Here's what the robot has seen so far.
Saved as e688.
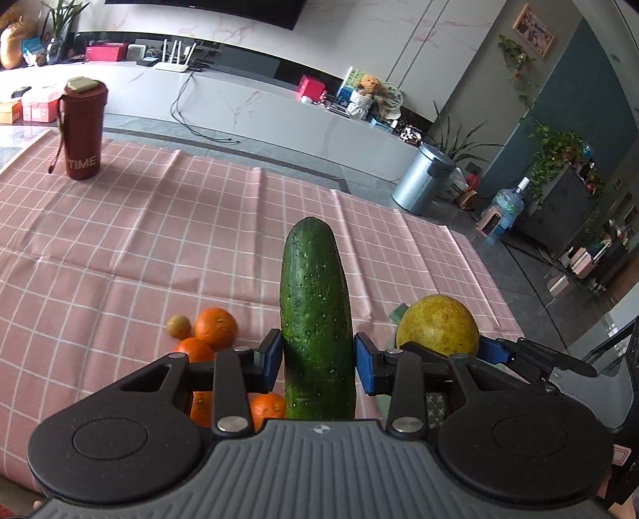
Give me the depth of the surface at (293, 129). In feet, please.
5.3 ft
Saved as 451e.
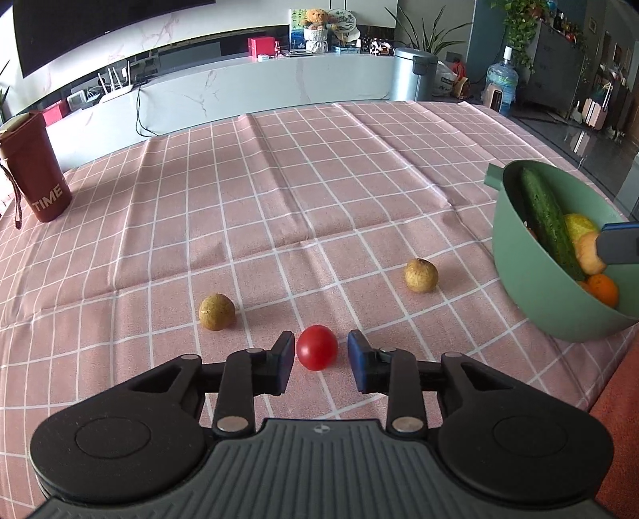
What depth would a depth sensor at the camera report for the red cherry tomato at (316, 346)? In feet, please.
0.6 ft
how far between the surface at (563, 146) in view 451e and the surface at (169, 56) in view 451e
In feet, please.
9.3 ft
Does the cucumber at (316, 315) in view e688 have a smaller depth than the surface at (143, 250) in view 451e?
yes
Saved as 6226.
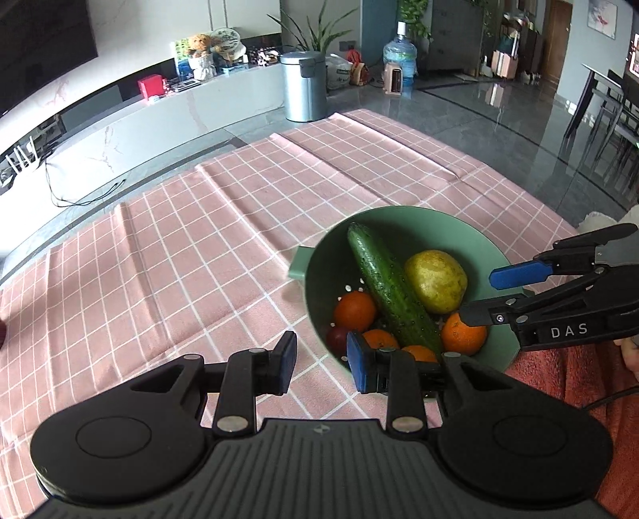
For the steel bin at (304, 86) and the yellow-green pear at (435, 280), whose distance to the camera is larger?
the steel bin
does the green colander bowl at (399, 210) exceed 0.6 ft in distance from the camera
yes
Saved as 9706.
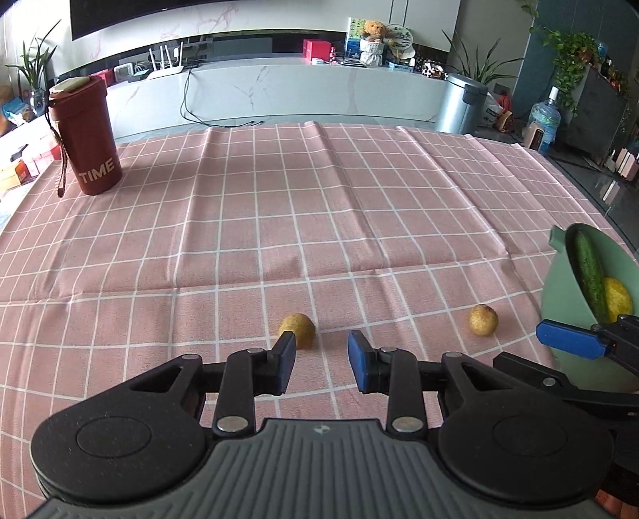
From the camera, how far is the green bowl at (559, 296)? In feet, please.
0.6 ft
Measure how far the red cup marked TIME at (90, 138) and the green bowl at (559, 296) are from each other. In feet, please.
1.7 ft
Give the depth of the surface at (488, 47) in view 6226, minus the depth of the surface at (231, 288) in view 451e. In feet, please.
7.3 ft
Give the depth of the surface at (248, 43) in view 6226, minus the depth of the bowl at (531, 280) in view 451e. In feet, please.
4.3 ft
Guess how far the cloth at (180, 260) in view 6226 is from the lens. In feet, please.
1.2 ft
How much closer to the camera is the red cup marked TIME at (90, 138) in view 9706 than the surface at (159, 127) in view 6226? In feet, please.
3.4 ft
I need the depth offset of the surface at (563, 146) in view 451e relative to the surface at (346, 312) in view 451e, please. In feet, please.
4.6 ft
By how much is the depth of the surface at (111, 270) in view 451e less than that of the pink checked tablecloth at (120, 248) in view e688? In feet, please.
0.3 ft
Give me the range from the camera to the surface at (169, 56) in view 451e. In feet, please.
4.1 ft
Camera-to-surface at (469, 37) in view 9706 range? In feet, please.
4.7 ft
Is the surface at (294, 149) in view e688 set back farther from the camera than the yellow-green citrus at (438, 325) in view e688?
yes
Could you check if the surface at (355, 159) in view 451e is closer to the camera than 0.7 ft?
no
